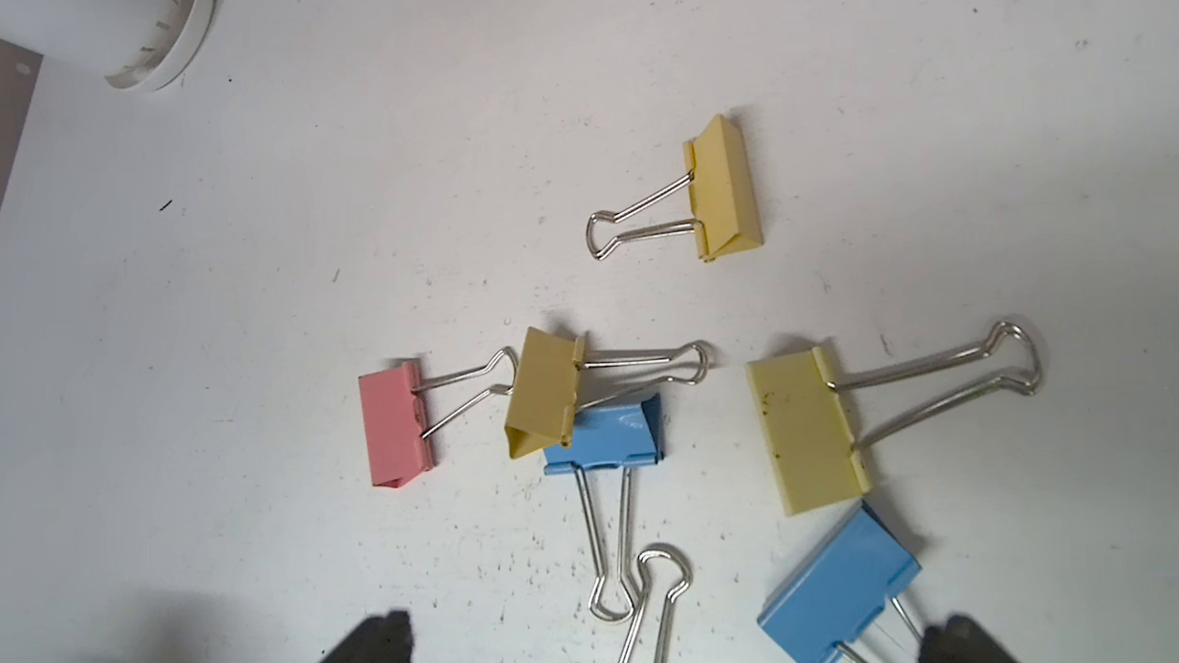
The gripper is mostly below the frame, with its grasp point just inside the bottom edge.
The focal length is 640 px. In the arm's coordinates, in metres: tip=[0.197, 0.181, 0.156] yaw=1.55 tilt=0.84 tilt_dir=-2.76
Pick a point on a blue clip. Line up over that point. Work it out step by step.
Blue clip: pixel (820, 610)
Where the gripper would land: (826, 563)
Gap right in the picture ≈ -0.004 m
Gap up in the picture ≈ -0.014 m
Picture right, in the arm's axes = (cos(yaw), sin(yaw)) = (cos(1.55), sin(1.55)) = (0.021, 1.000)
Picture up, in the arm's axes = (-sin(yaw), cos(yaw)) = (-1.000, 0.021)
Move = gap right · picture right + gap up · picture up = -0.004 · (0.021, 1.000) + (-0.014) · (-1.000, 0.021) = (0.014, -0.004) m
Goal = tip + move = (0.197, 0.181) + (0.014, -0.004) = (0.211, 0.177) m
Length of the move = √(0.014² + (-0.004)²) = 0.015 m
Lined up before the move (within 0.02 m)? 0.015 < 0.02, so yes
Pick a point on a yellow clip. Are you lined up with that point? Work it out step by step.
Yellow clip: pixel (539, 416)
Where the gripper would land: (826, 563)
Gap right in the picture ≈ -0.105 m
Gap up in the picture ≈ 0.046 m
Picture right, in the arm's axes = (cos(yaw), sin(yaw)) = (cos(1.55), sin(1.55)) = (0.021, 1.000)
Picture up, in the arm's axes = (-sin(yaw), cos(yaw)) = (-1.000, 0.021)
Move = gap right · picture right + gap up · picture up = -0.105 · (0.021, 1.000) + 0.046 · (-1.000, 0.021) = (-0.048, -0.104) m
Goal = tip + move = (0.197, 0.181) + (-0.048, -0.104) = (0.149, 0.077) m
Length of the move = √((-0.048)² + (-0.104)²) = 0.115 m
Lined up (within 0.02 m)? 0.115 ≥ 0.02, so no
